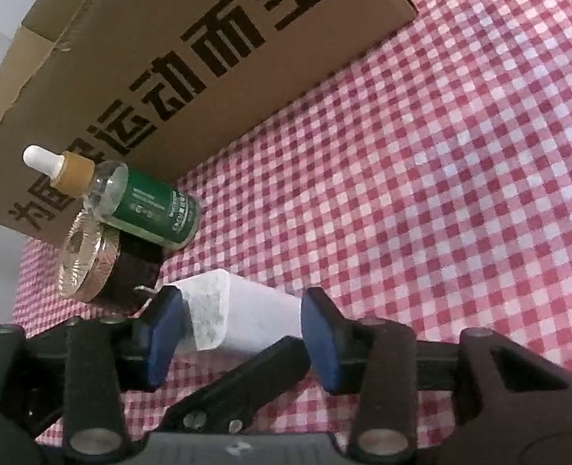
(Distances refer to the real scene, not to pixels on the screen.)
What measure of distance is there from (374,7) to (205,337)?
0.142 m

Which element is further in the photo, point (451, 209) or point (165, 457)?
point (451, 209)

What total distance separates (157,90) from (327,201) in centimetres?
9.4

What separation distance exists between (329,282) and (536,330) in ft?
0.260

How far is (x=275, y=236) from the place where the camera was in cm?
20.8

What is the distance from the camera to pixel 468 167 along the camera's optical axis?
0.152 meters

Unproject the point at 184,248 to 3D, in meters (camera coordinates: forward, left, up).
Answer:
(0.252, 0.053, -0.008)

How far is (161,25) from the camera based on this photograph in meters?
0.179

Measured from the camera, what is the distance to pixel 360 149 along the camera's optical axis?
18.9 centimetres

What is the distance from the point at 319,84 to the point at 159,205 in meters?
0.097

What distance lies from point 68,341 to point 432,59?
0.532 ft

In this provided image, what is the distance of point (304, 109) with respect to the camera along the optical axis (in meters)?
0.222

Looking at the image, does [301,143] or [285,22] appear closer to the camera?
[285,22]

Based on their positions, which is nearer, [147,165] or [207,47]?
[207,47]

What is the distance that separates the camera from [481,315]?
5.24 inches

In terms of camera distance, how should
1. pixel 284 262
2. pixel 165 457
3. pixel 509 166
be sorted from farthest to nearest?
pixel 284 262 > pixel 509 166 > pixel 165 457

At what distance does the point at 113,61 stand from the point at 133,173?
5.7cm

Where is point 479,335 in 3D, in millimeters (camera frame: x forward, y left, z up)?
(90, -39, -21)

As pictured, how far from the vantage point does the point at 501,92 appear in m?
0.151

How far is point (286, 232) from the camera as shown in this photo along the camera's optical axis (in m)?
0.204

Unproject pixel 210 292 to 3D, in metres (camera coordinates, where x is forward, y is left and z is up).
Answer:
(0.147, 0.023, -0.018)

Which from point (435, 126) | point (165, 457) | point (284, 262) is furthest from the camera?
point (284, 262)

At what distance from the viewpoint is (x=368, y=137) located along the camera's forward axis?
0.618 ft
